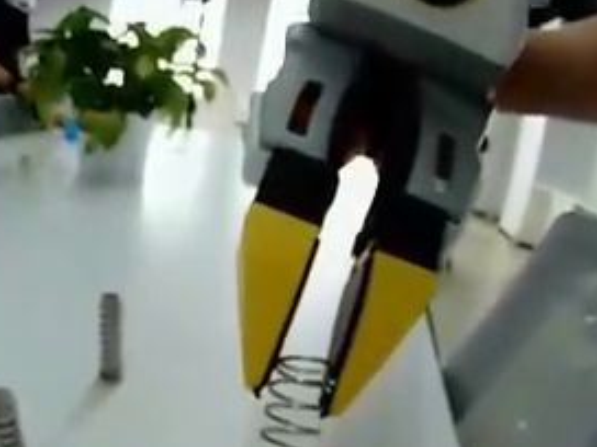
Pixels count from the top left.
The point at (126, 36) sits 758 millimeters from the camera.
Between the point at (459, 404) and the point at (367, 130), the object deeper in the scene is the point at (459, 404).
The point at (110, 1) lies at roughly 4931 millimeters from the camera.
